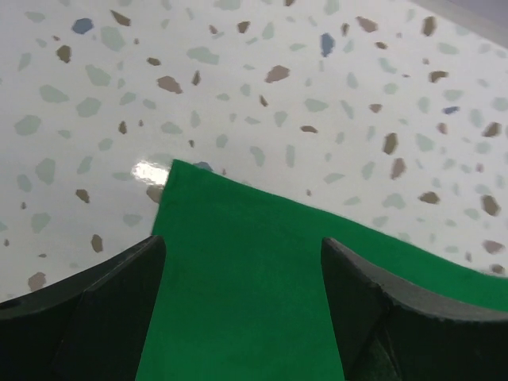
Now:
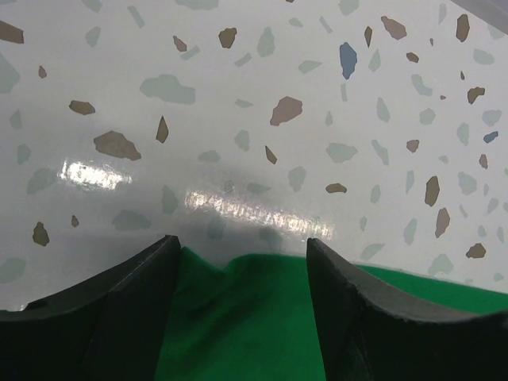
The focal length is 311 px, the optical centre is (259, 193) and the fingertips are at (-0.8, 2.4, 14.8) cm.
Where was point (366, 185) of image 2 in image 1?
[333, 130]
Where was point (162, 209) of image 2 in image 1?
[190, 123]
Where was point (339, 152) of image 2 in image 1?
[314, 105]
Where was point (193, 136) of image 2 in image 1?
[214, 84]
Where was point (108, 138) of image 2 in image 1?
[164, 79]
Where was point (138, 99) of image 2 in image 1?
[185, 59]
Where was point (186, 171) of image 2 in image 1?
[207, 103]
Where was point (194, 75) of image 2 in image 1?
[220, 48]
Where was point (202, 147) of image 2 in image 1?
[219, 90]
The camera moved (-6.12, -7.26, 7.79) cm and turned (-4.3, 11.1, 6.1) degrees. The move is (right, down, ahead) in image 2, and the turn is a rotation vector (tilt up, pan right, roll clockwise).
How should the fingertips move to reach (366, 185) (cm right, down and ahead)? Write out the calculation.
Same point in image 1: (333, 130)
Lens distortion: small
With the camera's turn undone = (333, 130) rotated by (4.3, -11.1, -6.1) degrees = (264, 103)
Disparity in x = 264 − 366 = -102 px
Pixels from centre = 264 − 259 = 5 px
Depth = (focal length × move right − pixels from centre × move ahead) / disparity = (311 × (-6.12) − 5 × 7.79) / (-102) = (-1903.32 − 38.95) / (-102) = -1942.27 / (-102) = 19.0 cm
Right of the camera = (x − centre x) × depth / focal length = (366 − 259) × 19.0 / 311 = 6.5 cm
Down from the camera = (y − centre y) × depth / focal length = (185 − 193) × 19.0 / 311 = -0.5 cm
From the fingertips = (right, down, depth) − fingertips = (6.5, -0.5, 19.0) − (-0.8, 2.4, 14.8) = (7.3, -2.9, 4.2) cm
Between the fingers? no
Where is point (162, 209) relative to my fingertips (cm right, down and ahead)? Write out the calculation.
Same point in image 1: (190, 123)
Lens distortion: small
With the camera's turn undone = (190, 123) rotated by (4.3, -11.1, -6.1) degrees = (112, 104)
Disparity in y = 104 − 209 = -105 px
Pixels from centre = 104 − 193 = -89 px
Depth = (focal length × move down − pixels from centre × move ahead) / disparity = (311 × (-7.26) − (-89) × 7.79) / (-105) = (-2257.86 − (-693.31)) / (-105) = -1564.55 / (-105) = 14.9 cm
Right of the camera = (x − centre x) × depth / focal length = (162 − 259) × 14.9 / 311 = -4.6 cm
Down from the camera = (y − centre y) × depth / focal length = (209 − 193) × 14.9 / 311 = 0.8 cm
From the fingertips = (right, down, depth) − fingertips = (-4.6, 0.8, 14.9) − (-0.8, 2.4, 14.8) = (-3.8, -1.6, 0.1) cm
Between the fingers? maybe
